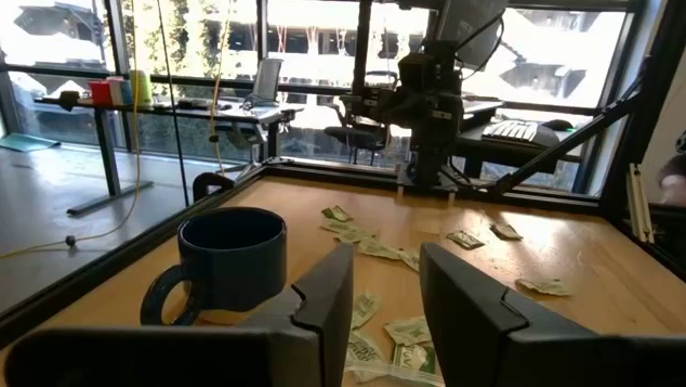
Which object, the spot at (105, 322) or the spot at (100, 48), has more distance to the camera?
spot at (100, 48)
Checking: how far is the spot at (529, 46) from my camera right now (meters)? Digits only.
2.91
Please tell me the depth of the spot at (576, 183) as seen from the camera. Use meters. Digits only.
2.57
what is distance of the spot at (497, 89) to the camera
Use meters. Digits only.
3.04
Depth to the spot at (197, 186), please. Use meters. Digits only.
0.69
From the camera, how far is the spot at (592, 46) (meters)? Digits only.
2.84
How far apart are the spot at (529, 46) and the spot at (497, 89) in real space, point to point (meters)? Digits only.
0.41
